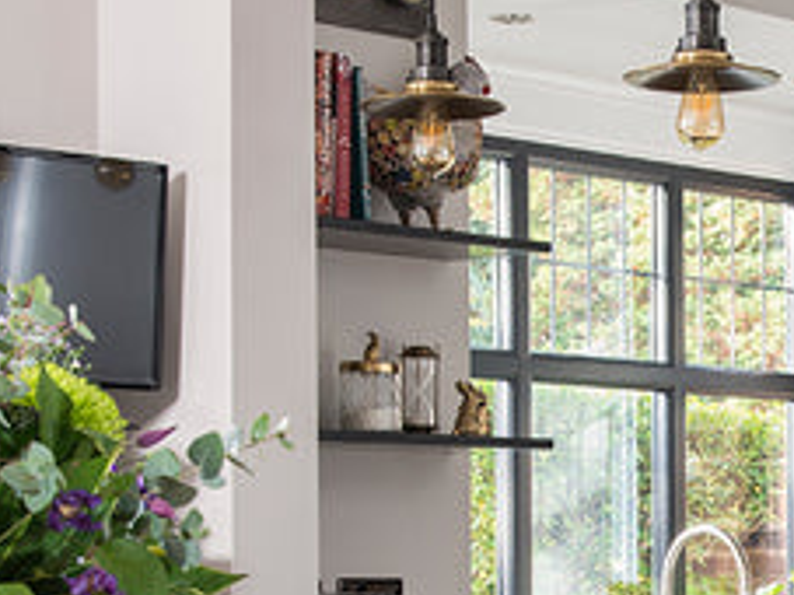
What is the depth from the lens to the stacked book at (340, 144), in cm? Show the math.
Edge pixels: (338, 53), (342, 219)
Physical size across the view ≈ 29.9 cm
Size in pixels = sqrt((342 - 338)^2 + (219 - 53)^2) = 166 px
Focal length ≈ 2730 px
Distance = focal length * physical size / size in pixels = 2730 * 29.9 / 166 = 491.7 cm
